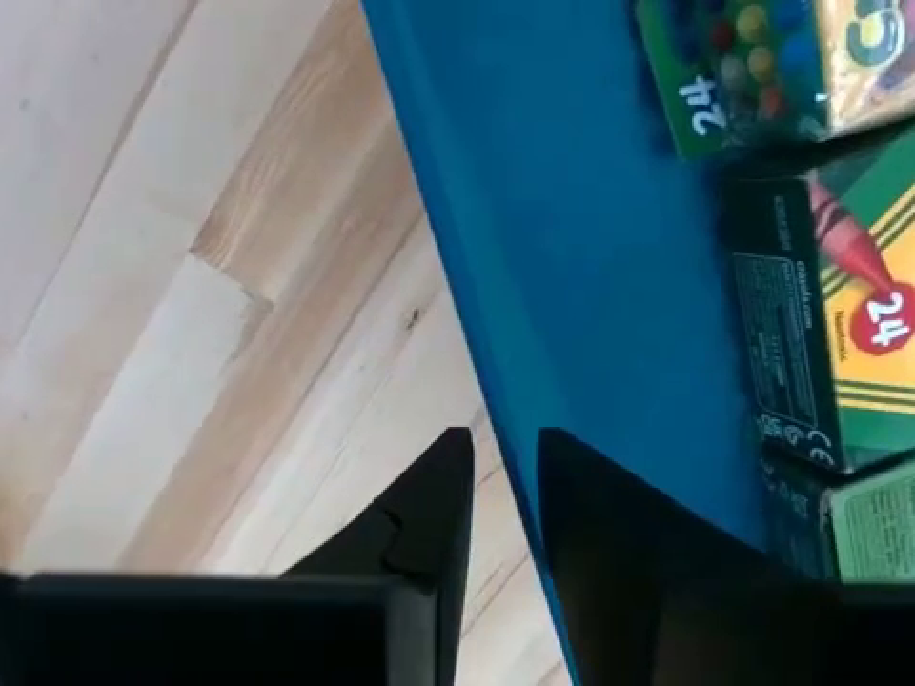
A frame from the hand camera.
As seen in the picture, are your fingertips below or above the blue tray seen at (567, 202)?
The fingertips appear below the blue tray seen at (567, 202) in the picture.
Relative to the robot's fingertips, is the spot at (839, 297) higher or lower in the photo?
In the photo, the spot at (839, 297) appears higher than the robot's fingertips.
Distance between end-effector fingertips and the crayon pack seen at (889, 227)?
My estimate: 9.5 cm.
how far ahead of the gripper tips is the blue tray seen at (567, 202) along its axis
Roughly 5.7 cm ahead of the tips.
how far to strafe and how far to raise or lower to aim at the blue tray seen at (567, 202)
Correction is 1.9 cm right and 3.5 cm up.
